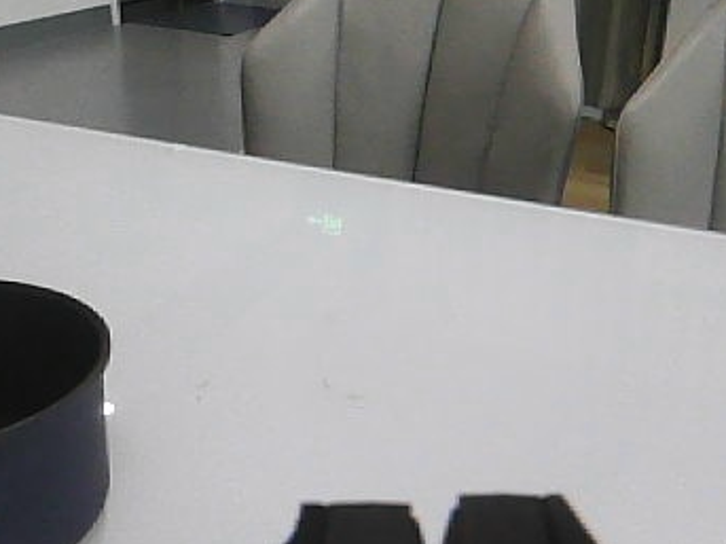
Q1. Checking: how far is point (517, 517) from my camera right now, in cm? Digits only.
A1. 10.7

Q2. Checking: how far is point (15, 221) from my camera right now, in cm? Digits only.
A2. 86.7

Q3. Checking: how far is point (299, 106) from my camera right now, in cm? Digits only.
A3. 145.8

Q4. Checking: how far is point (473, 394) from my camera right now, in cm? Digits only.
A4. 62.9

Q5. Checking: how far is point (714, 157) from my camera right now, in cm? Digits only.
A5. 127.6

